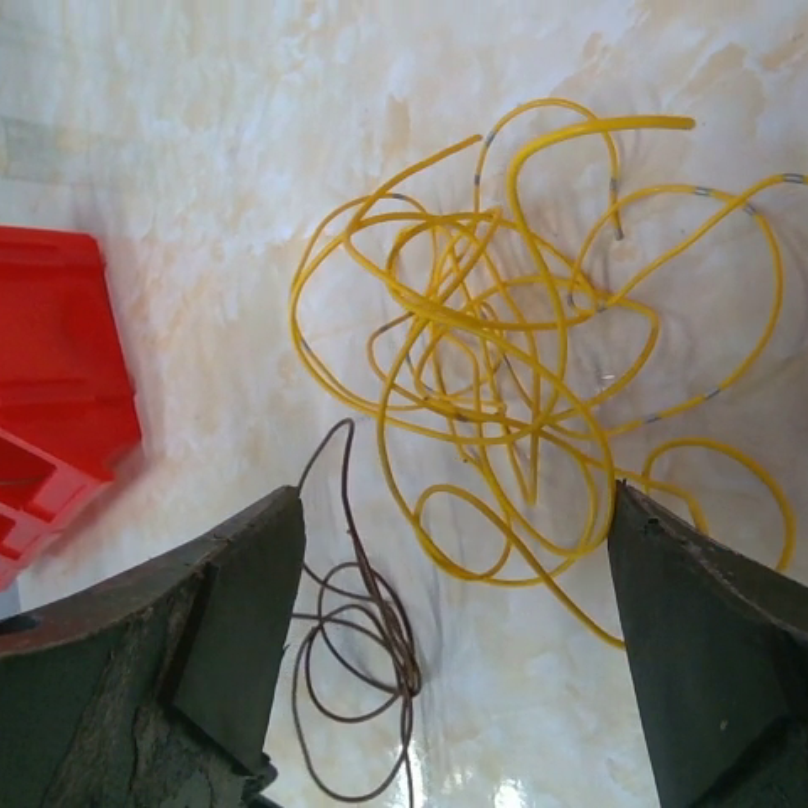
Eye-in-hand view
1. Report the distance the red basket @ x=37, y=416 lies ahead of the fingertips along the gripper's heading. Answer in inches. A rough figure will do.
Roughly 6in.
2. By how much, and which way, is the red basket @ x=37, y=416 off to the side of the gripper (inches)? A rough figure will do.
9in left.
